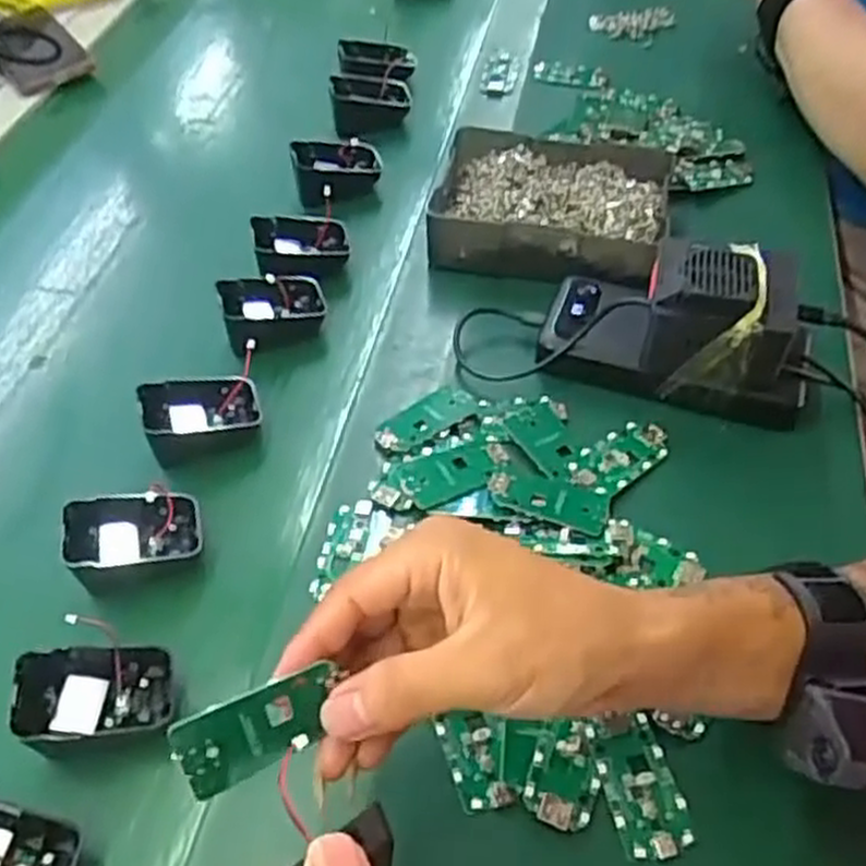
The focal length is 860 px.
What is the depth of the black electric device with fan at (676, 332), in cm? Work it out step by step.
Edge pixels: (540, 327), (807, 389)
True size ≈ 16.1 cm
Size in the image = sqrt((807 - 540)^2 + (389 - 327)^2) = 274 px
Distance from the camera = focal length * true size / size in the image = 860 * 16.1 / 274 = 50.5 cm
